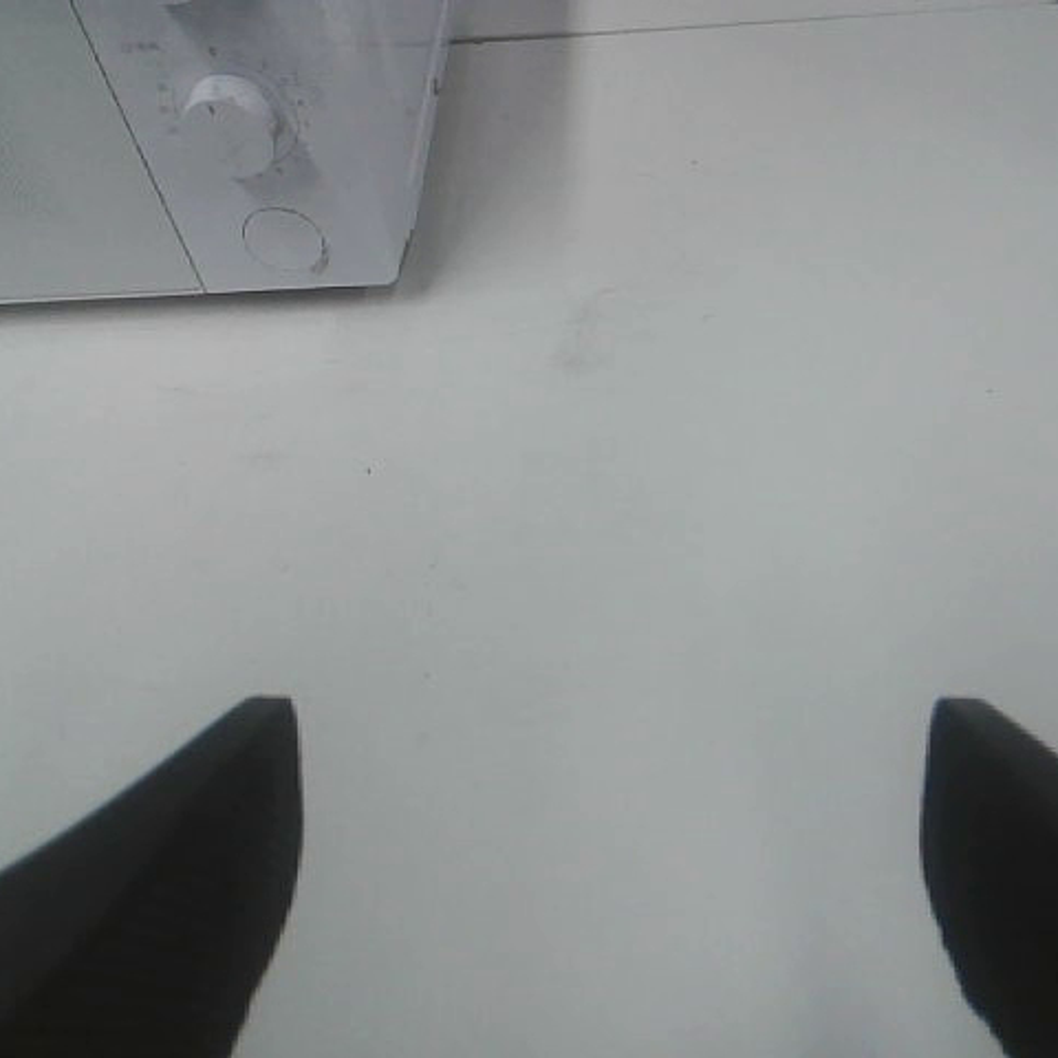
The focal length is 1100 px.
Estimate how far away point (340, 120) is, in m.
0.452
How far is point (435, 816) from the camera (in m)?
0.364
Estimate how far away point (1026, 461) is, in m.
0.444
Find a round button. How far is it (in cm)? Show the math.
Pixel: (285, 241)
Opposite edges: (245, 239), (322, 239)
Size in pixels = 322 - 245 = 77 px
True size ≈ 3.5 cm
Distance = focal length · true size / size in pixels = 1100 · 3.5 / 77 = 50.0 cm
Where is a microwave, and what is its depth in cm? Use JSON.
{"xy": [113, 148], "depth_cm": 46.3}
